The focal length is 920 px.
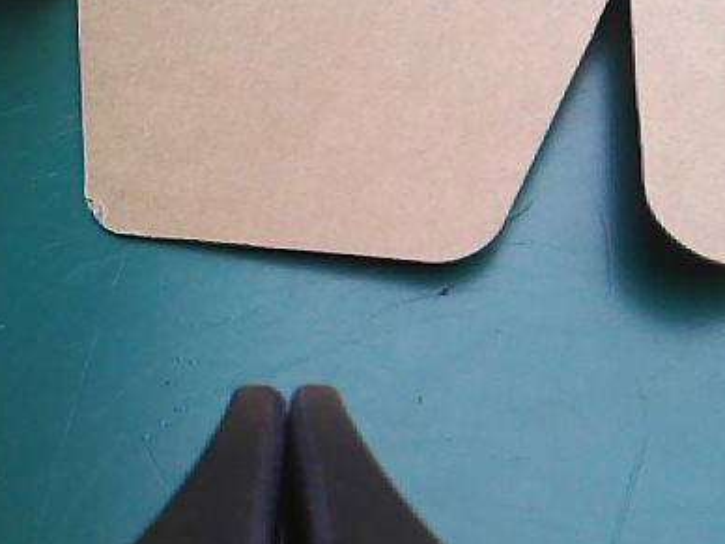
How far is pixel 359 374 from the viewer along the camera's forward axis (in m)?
0.246

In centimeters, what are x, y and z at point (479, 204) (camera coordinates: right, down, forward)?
(3.3, -1.9, 26.5)

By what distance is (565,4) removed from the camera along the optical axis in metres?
0.298

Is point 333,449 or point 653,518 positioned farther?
point 653,518

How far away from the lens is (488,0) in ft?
0.981

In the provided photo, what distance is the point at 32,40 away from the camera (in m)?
0.299

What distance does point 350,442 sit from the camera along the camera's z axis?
0.103 m

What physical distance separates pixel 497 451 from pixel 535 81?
11.3 cm

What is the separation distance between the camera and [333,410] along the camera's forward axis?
4.36 inches

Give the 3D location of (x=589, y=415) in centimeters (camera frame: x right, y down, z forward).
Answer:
(5.6, 3.5, 24.1)

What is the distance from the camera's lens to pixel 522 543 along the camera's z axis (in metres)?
0.228

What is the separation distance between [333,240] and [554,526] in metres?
0.092

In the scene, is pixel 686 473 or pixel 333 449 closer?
pixel 333 449

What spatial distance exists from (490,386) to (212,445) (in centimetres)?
15.2

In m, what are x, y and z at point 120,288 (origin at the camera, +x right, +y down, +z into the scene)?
(-0.069, 0.005, 0.259)

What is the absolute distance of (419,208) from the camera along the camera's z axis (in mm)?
265

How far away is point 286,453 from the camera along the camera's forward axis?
10.1 centimetres

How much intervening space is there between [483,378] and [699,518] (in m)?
0.058

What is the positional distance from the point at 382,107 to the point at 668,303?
97 millimetres
